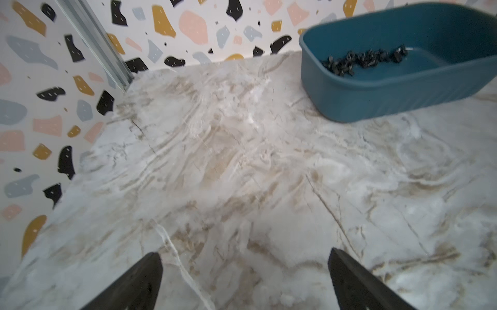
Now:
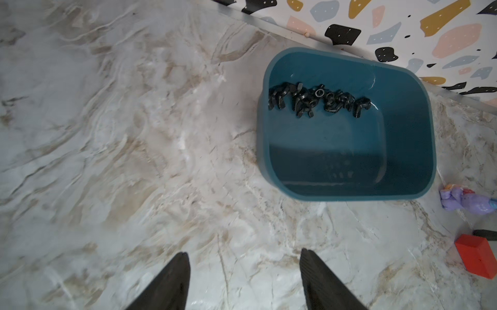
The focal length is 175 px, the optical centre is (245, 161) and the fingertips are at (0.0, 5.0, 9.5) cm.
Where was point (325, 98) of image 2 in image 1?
[358, 59]
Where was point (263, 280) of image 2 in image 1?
[387, 214]
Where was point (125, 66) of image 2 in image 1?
[205, 94]
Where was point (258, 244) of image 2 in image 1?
[358, 177]
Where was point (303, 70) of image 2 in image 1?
[326, 46]
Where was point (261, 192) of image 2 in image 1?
[335, 133]
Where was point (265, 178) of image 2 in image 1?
[334, 121]
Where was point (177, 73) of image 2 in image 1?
[237, 87]
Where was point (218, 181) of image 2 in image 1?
[289, 135]
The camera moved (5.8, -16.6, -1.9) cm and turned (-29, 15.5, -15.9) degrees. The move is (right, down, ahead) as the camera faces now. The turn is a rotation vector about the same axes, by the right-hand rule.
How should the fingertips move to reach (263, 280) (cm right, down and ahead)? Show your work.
In image 1: (387, 214)
Lens distortion: small
Corrected for the turn = (387, 214) rotated by (29, -15.5, 15.9) degrees = (312, 147)
Shift in y = 147 - 280 = -133 px
Pixels from centre = 147 - 161 = -14 px
Depth = (focal length · move down - pixels from centre · move ahead) / shift = (175 · (-16.6) - (-14) · (-1.9)) / (-133) = (-2905 - 26.6) / (-133) = -2931.6 / (-133) = 22.0 cm
Right of the camera ≈ 2.2 cm
Down from the camera ≈ 14.0 cm
From the fingertips = (right, down, depth) - fingertips = (2.2, 14.0, 22.0) - (0.0, 5.0, 9.5) = (2.2, 9.0, 12.5) cm
If I closed now, would that point be between the fingertips? no
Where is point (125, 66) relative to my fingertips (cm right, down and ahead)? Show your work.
In image 1: (205, 94)
Lens distortion: small
Corrected for the turn = (205, 94) rotated by (29, -15.5, 15.9) degrees = (166, -94)
Shift in y = -94 - 66 = -160 px
Pixels from centre = -94 - 161 = -255 px
Depth = (focal length · move down - pixels from centre · move ahead) / shift = (175 · (-16.6) - (-255) · (-1.9)) / (-160) = (-2905 - 484.5) / (-160) = -3389.5 / (-160) = 21.2 cm
Right of the camera ≈ -14.6 cm
Down from the camera ≈ -10.9 cm
From the fingertips = (right, down, depth) - fingertips = (-14.6, -10.9, 21.2) - (0.0, 5.0, 9.5) = (-14.6, -15.9, 11.7) cm
If I closed now, would that point be between the fingertips? no
